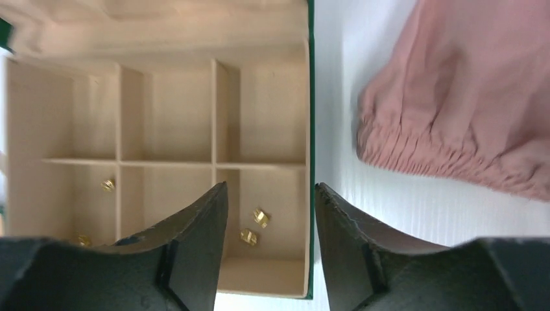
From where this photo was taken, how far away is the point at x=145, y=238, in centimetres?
7.7 centimetres
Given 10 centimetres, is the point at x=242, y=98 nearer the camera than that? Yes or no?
No
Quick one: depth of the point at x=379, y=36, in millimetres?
226 millimetres
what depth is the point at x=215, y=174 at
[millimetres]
214 millimetres
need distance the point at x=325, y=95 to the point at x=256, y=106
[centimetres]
5.9 centimetres
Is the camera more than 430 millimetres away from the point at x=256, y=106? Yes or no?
No
